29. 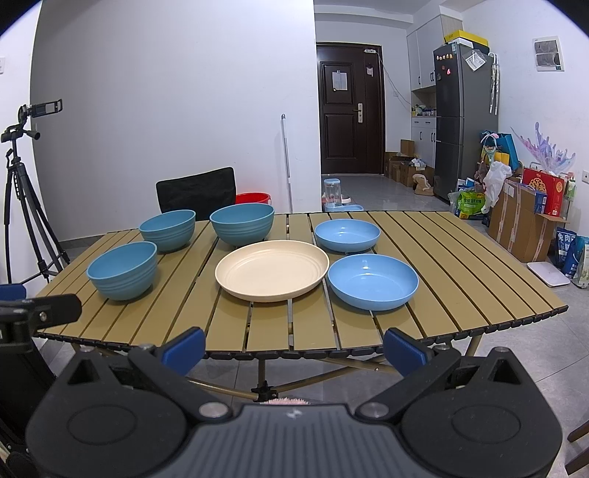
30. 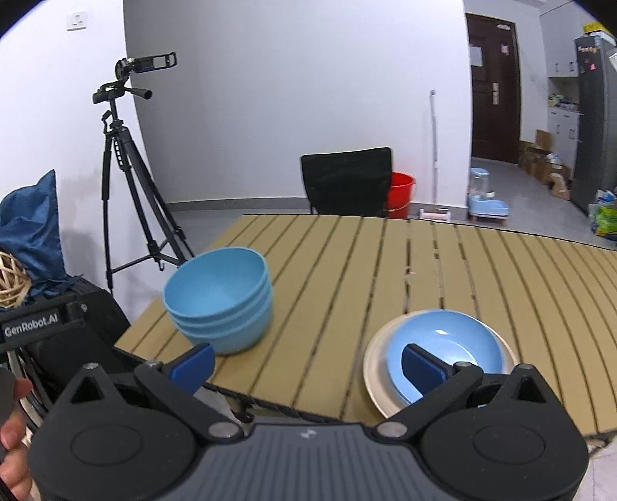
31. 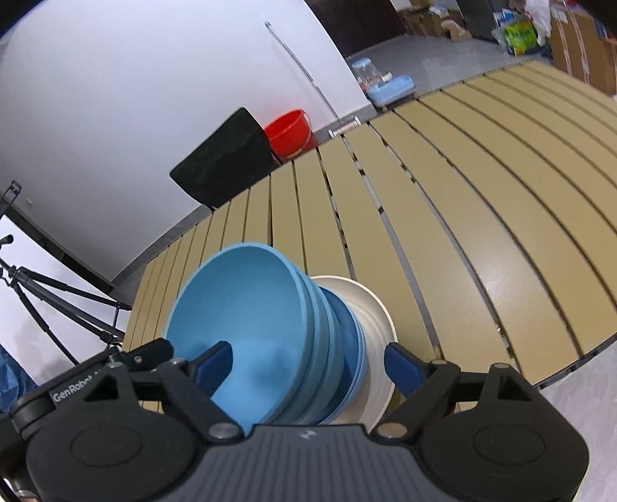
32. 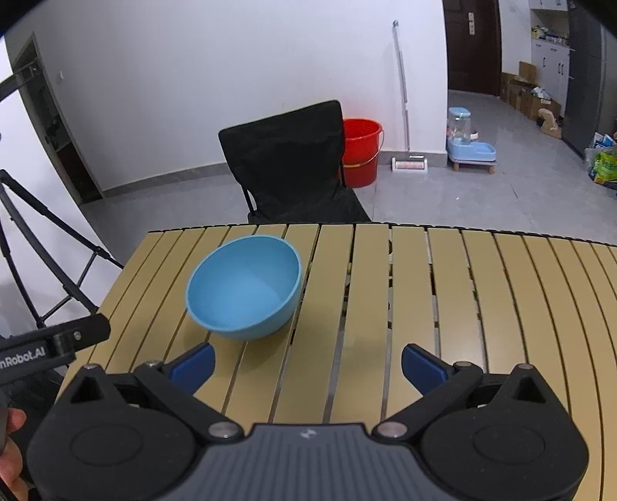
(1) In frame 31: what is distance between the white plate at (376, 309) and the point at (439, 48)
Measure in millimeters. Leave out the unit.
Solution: 2968
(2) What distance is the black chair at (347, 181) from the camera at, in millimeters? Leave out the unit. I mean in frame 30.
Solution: 1045
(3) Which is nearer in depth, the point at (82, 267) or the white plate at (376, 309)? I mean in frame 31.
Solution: white plate at (376, 309)
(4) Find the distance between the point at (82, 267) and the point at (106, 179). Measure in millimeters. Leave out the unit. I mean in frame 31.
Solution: 1361
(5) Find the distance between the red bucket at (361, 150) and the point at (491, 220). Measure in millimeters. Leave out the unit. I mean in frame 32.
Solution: 697
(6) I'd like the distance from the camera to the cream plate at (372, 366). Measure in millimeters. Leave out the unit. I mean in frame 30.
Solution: 327
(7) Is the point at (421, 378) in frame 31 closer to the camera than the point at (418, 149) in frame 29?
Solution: Yes
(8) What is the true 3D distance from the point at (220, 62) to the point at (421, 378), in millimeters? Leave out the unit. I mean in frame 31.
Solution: 1777
